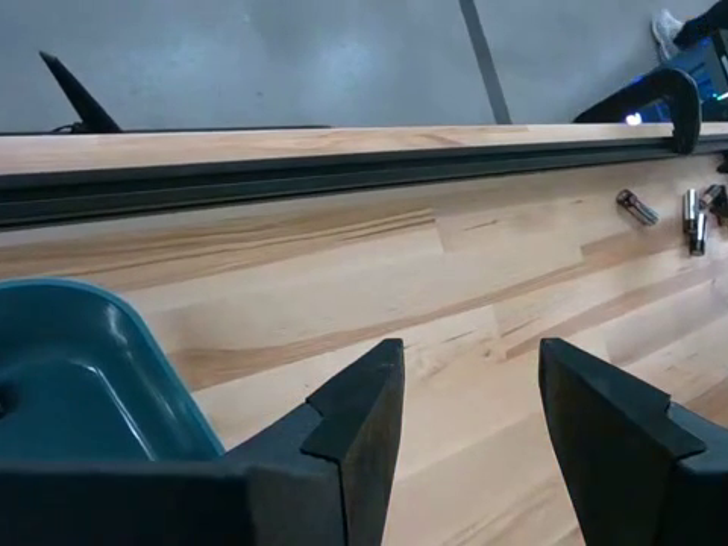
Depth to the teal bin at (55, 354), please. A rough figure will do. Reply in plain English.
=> The camera is separated from the teal bin by 22cm.
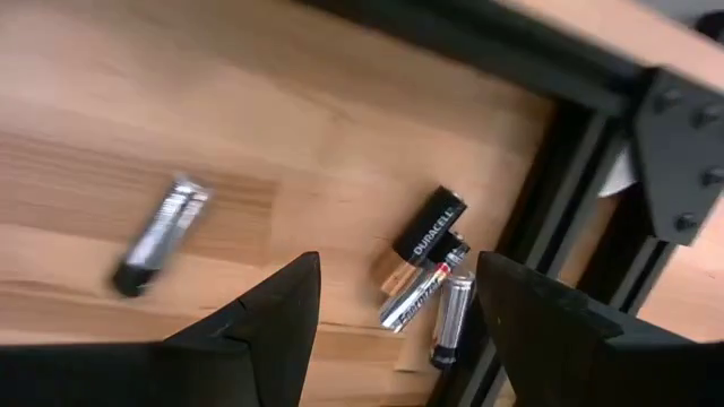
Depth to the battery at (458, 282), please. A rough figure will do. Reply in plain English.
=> The camera is separated from the battery at (458, 282) by 16cm.
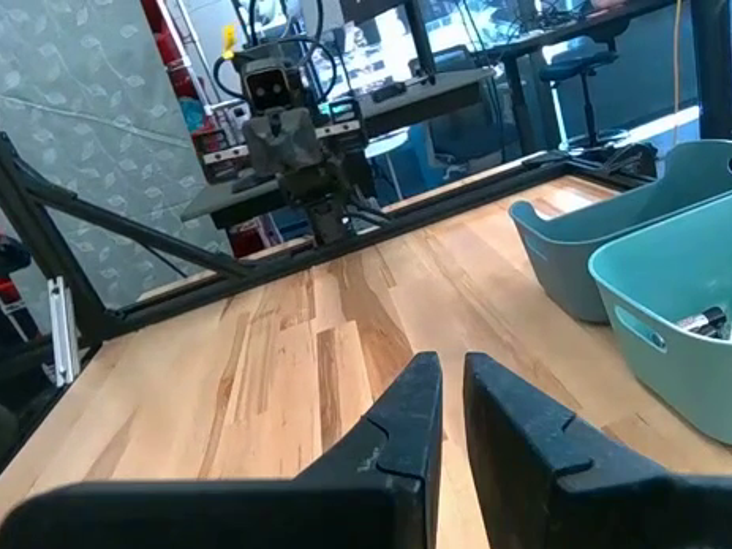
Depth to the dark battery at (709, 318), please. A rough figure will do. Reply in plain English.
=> The camera is separated from the dark battery at (709, 318) by 35cm.
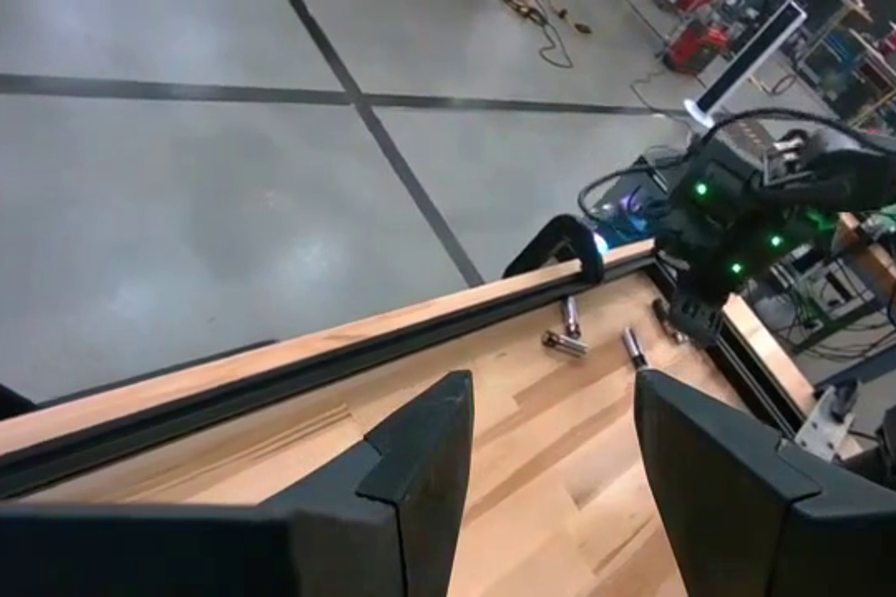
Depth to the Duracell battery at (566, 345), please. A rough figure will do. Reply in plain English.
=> The camera is separated from the Duracell battery at (566, 345) by 56cm.
